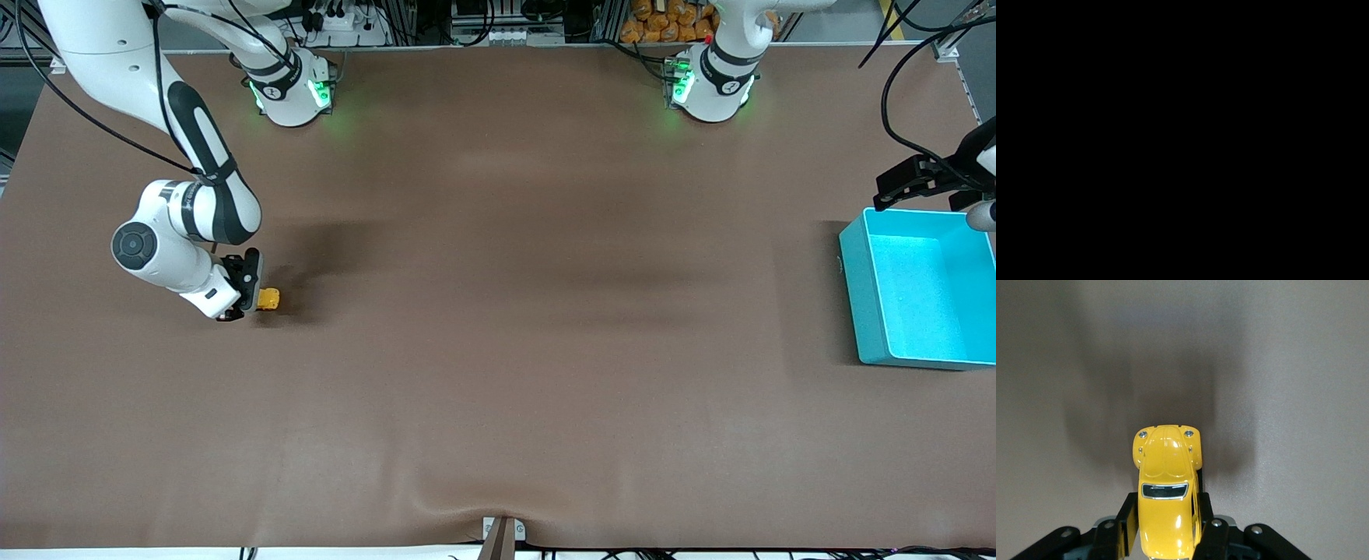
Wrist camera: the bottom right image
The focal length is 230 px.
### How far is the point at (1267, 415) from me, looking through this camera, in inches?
6.2 in

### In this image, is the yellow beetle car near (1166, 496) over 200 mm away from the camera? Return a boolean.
false

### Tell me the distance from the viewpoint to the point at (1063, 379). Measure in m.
0.168 m

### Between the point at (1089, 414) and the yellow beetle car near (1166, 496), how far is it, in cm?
8.8 cm

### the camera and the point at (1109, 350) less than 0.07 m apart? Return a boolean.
false

